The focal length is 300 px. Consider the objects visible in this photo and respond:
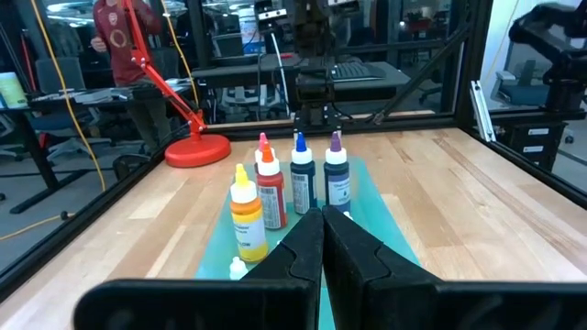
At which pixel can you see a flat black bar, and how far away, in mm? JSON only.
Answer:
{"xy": [203, 307], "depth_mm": 35}

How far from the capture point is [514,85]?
215.5cm

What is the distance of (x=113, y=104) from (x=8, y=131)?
44.31 inches

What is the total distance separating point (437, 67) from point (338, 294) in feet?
2.37

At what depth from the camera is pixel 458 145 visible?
2.054 ft

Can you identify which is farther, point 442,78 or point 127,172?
point 442,78

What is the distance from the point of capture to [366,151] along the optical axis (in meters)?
0.64

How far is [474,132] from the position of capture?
2.227 ft

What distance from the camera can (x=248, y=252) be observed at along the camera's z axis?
0.35m

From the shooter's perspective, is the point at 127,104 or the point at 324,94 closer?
the point at 324,94

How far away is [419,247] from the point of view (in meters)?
0.35

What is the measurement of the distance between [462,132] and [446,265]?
471 millimetres

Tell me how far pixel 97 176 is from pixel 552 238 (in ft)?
8.18

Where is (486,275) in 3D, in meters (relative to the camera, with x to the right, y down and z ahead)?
(0.197, 0.111, 0.305)

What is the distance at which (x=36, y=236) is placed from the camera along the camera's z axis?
5.020 ft

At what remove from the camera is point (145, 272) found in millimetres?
349

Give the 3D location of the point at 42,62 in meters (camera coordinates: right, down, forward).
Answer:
(-1.634, -0.678, 1.893)
